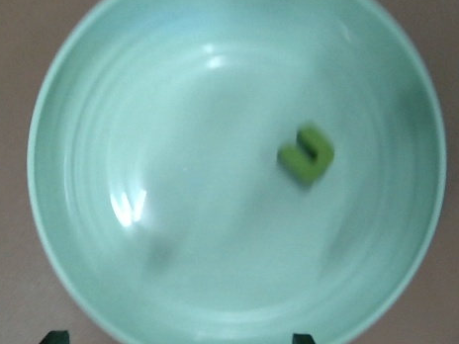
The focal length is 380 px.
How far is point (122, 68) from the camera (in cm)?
18.8
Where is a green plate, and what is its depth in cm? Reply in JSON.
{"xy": [138, 113], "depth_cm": 19.4}
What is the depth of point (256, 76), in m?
0.194
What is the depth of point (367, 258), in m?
0.202
